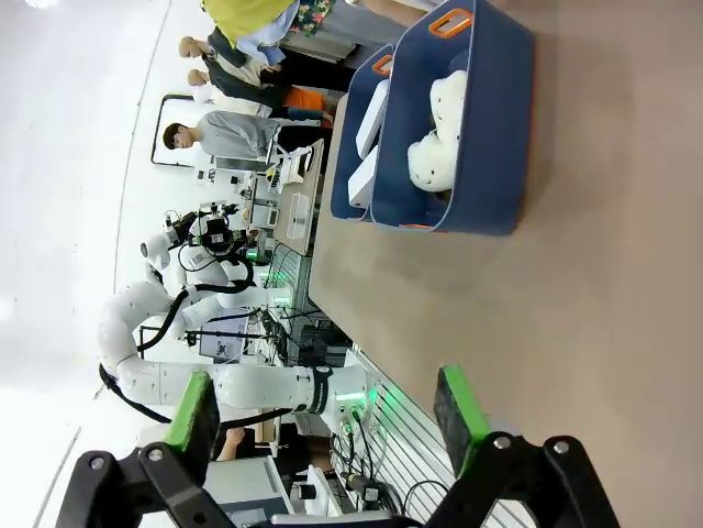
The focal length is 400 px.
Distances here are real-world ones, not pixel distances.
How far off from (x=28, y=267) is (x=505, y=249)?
541.6 centimetres

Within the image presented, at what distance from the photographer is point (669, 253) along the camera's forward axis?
0.230 meters

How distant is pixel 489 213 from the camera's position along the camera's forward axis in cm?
37.7

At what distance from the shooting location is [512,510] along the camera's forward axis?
0.500 meters

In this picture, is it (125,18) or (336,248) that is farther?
(125,18)

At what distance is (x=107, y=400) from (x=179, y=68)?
4252mm

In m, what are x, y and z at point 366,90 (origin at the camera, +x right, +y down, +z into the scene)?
(0.027, -0.338, 0.694)

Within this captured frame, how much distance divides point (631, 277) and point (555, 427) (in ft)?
0.496

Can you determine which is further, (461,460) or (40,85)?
(40,85)

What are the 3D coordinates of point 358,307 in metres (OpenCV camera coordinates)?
(0.013, 0.072, 0.804)

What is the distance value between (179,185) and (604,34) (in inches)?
194.52

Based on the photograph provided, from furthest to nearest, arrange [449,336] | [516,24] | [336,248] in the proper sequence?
[336,248] > [449,336] > [516,24]

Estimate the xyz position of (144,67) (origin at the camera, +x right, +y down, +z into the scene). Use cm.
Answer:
(-257.2, -252.7, 401.7)

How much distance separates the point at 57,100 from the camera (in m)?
3.594

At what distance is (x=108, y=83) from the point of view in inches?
151.55

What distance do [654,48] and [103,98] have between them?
5.268 metres

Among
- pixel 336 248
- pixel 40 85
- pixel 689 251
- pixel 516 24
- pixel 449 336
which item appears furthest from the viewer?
pixel 40 85

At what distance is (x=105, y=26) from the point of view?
11.918 ft

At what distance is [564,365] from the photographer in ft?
1.045

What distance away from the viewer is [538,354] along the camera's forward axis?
0.351m

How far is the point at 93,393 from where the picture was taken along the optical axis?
4.371 metres

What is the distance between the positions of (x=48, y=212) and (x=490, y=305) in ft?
17.086

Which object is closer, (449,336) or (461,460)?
(461,460)
